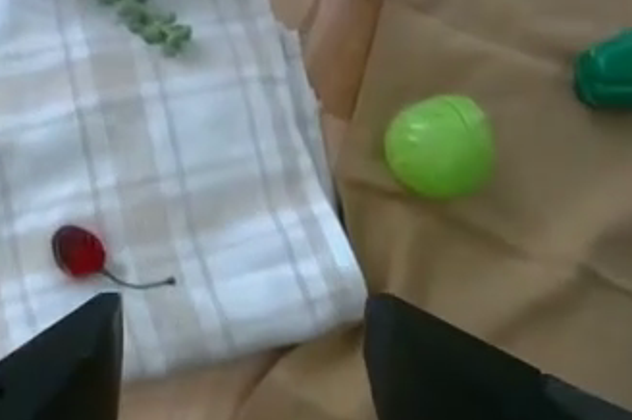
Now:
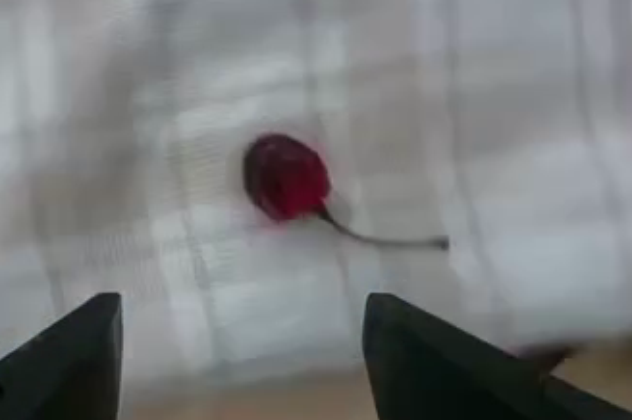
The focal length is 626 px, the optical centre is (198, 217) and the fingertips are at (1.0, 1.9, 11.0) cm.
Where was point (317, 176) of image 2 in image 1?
[97, 249]
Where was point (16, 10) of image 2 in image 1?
out of view
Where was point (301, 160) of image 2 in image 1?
[84, 239]
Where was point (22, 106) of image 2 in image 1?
out of view
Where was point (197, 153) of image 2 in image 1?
[27, 242]
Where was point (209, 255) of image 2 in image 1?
[35, 304]
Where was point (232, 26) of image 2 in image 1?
[44, 164]
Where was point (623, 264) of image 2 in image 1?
[299, 289]
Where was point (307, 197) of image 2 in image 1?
[90, 262]
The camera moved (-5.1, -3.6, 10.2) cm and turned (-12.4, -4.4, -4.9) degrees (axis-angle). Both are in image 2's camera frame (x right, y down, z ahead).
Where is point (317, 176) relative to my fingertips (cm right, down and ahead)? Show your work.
Match in image 1: (97, 249)
Lens distortion: small
Corrected for the turn = (97, 249) rotated by (12.4, 4.4, 4.9) degrees = (148, 106)
Shift in x = 148 - 317 = -169 px
Pixels from centre = 148 - 198 = -50 px
Depth = (focal length * move right - pixels from centre * move ahead) / shift = (626 * (-5.1) - (-50) * 10.2) / (-169) = (-3192.6 - (-510)) / (-169) = -2682.6 / (-169) = 15.9 cm
Right of the camera = (x - centre x) * depth / focal length = (317 - 198) * 15.9 / 626 = 3.0 cm
Down from the camera = (y - centre y) * depth / focal length = (176 - 217) * 15.9 / 626 = -1.0 cm
From the fingertips = (right, down, depth) - fingertips = (3.0, -1.0, 15.9) - (1.0, 1.9, 11.0) = (2.0, -2.9, 4.9) cm
Between the fingers? no
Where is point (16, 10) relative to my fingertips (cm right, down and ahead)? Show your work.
Match in image 1: out of view, so can't triangulate
Estimated depth: about 16.0 cm
Right of the camera = (x - centre x) * depth / focal length = (16 - 198) * 16.0 / 626 = -4.7 cm
Down from the camera = (y - centre y) * depth / focal length = (10 - 217) * 16.0 / 626 = -5.3 cm
From the fingertips = (right, down, depth) - fingertips = (-4.7, -5.3, 16.0) - (1.0, 1.9, 11.0) = (-5.7, -7.2, 5.0) cm
Between the fingers? no
